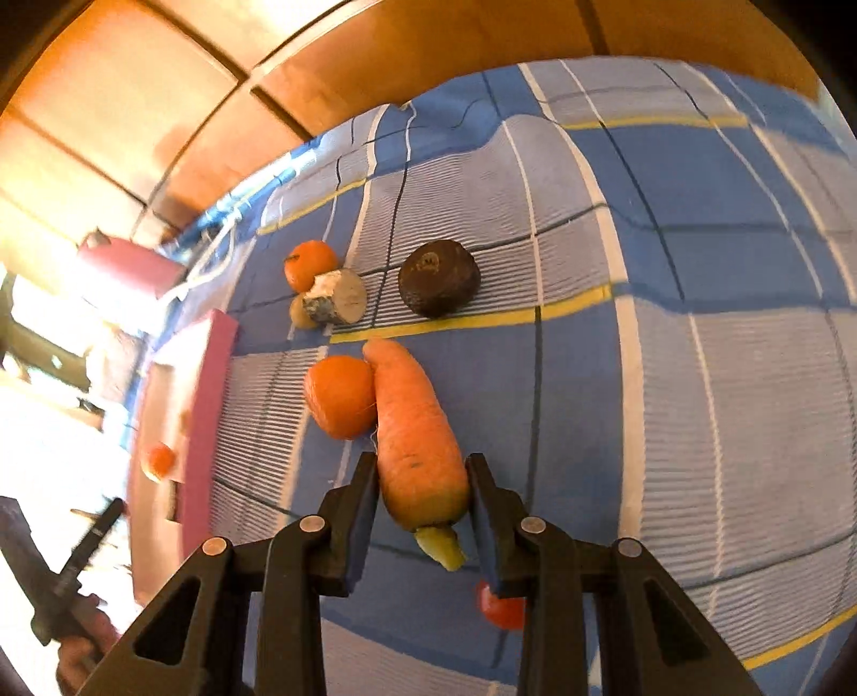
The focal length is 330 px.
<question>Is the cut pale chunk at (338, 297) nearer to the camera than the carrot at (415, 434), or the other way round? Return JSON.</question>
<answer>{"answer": "carrot"}</answer>
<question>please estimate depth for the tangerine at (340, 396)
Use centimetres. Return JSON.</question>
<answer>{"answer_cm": 13.8}</answer>
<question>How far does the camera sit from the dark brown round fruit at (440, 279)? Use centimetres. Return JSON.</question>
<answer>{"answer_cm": 15.5}</answer>
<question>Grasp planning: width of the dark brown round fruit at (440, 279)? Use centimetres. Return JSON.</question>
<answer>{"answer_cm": 4.3}</answer>
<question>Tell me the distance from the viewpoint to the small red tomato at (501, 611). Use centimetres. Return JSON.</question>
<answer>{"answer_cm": 8.4}</answer>
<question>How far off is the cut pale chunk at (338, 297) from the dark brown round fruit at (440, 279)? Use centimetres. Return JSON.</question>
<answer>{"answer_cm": 6.2}</answer>
